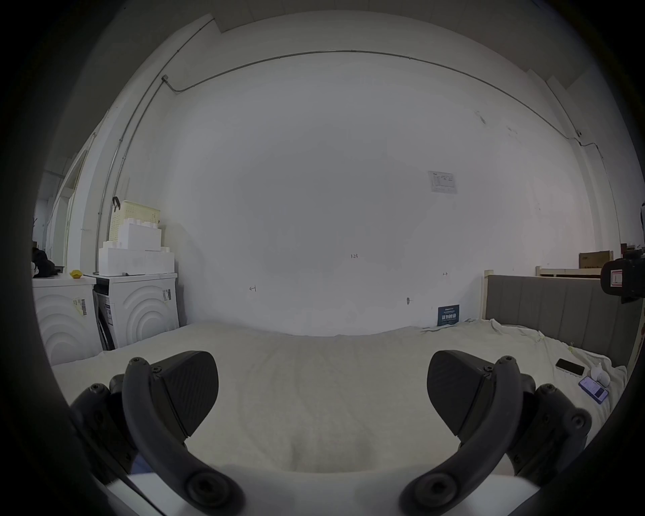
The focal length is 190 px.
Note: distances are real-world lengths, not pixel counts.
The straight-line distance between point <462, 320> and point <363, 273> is 80.4 centimetres.
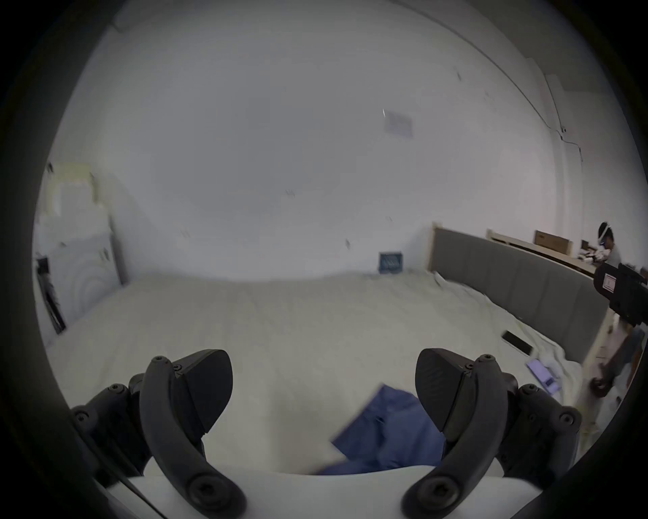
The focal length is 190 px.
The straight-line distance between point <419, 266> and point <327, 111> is 118.3 centimetres.
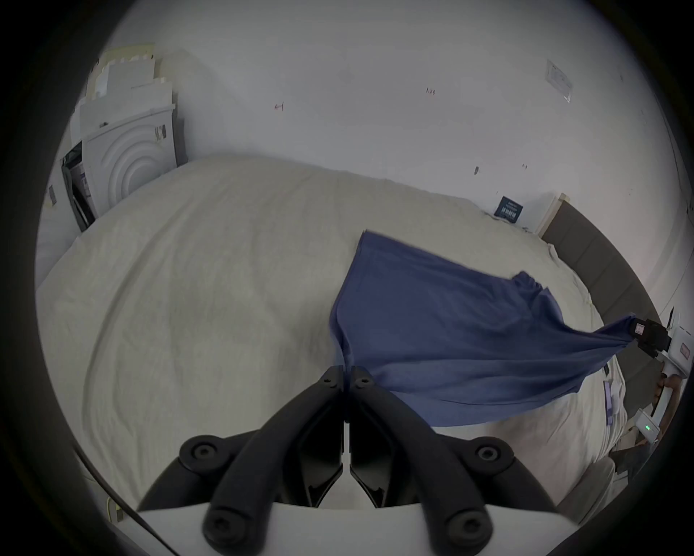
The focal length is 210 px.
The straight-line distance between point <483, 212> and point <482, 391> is 89.8 centimetres.
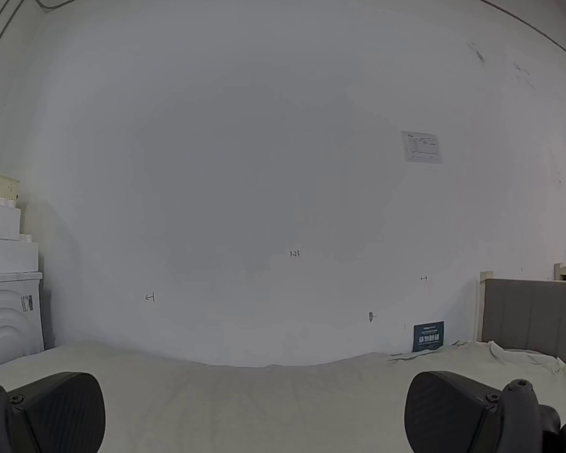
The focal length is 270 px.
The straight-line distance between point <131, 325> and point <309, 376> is 81.5 centimetres.
